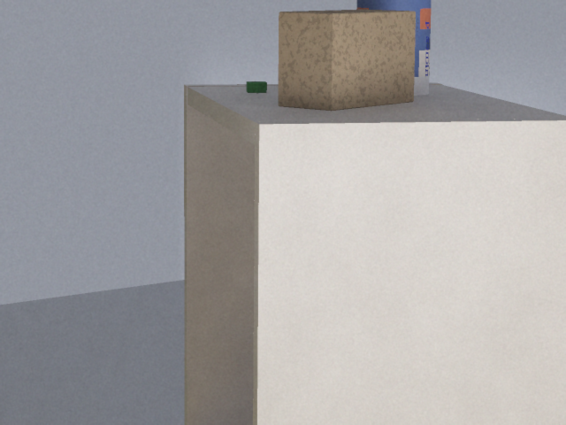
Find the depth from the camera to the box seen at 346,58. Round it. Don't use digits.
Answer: one hundred twelve centimetres
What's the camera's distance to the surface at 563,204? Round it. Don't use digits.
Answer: one hundred six centimetres
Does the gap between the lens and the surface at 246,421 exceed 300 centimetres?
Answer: no
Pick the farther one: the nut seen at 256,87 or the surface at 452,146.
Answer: the nut seen at 256,87
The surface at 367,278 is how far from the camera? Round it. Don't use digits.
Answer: one hundred four centimetres
